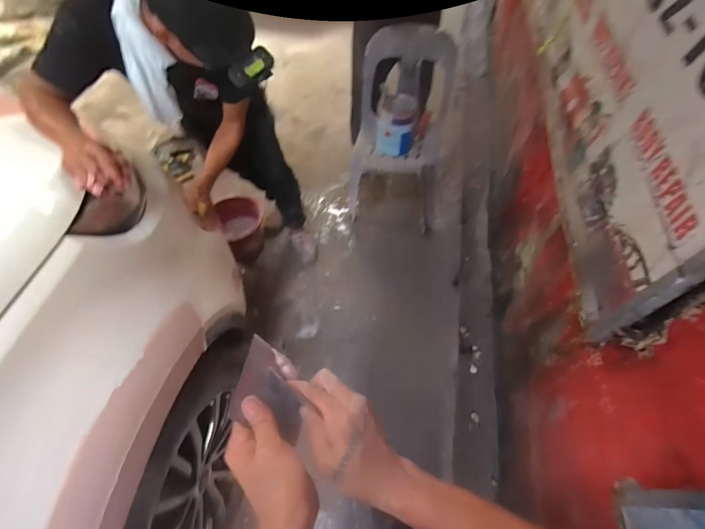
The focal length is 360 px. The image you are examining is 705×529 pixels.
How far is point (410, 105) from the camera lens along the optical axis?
142.3cm

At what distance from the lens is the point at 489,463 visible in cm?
152.2

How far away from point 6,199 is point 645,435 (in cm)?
161.8

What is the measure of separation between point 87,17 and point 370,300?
1.296m

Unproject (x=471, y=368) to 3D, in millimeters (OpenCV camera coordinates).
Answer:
(577, 502, 1725)

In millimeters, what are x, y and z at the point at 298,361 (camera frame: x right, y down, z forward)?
(-225, 401, 1474)

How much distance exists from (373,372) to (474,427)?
1.804 ft

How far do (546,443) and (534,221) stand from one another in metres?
0.815

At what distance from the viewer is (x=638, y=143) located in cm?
70.4

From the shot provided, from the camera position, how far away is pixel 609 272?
2.496 ft

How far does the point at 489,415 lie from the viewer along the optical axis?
1.606m

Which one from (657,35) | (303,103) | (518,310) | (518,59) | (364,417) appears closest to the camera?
(364,417)

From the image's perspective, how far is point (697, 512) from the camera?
1.615 ft

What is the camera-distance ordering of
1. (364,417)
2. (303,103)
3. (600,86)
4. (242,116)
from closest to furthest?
1. (364,417)
2. (600,86)
3. (242,116)
4. (303,103)

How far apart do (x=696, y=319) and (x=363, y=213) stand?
1.348 metres

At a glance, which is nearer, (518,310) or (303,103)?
(518,310)

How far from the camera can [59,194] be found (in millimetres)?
720

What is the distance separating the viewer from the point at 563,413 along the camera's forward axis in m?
1.067

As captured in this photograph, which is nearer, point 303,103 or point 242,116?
point 242,116

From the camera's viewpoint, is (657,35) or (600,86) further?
(600,86)

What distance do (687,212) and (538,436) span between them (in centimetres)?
89.6

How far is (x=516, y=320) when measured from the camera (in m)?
1.511

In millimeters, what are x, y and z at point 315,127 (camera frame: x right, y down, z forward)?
(-228, -833, 2165)
